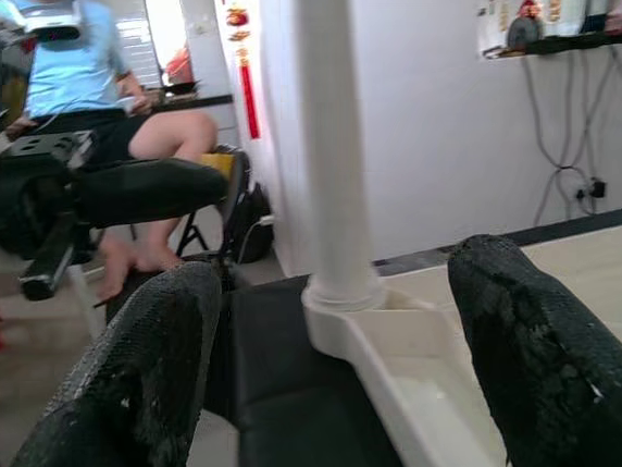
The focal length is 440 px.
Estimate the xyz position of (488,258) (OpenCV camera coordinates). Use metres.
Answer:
(0.035, 0.005, 0.088)

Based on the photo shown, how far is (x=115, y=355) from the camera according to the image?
0.214ft

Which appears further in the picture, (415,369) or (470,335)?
(415,369)

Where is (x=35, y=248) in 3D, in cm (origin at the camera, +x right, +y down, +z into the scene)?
(-12.9, 0.7, 20.4)

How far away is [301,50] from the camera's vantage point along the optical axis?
27.7 centimetres

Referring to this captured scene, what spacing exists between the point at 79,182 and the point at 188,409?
0.167 m

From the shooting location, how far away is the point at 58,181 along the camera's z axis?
0.203 metres

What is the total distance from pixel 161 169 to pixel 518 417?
0.194 metres

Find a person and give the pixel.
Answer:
(70, 72)

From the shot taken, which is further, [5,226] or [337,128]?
[337,128]

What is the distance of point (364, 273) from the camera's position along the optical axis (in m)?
0.314

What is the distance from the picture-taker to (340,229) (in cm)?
30.4

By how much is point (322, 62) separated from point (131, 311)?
236 millimetres

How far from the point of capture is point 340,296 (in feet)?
1.016

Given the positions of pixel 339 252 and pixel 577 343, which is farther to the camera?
pixel 339 252

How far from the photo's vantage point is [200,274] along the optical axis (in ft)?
0.293

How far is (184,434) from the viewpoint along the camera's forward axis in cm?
7.5

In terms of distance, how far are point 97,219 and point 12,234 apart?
36 mm
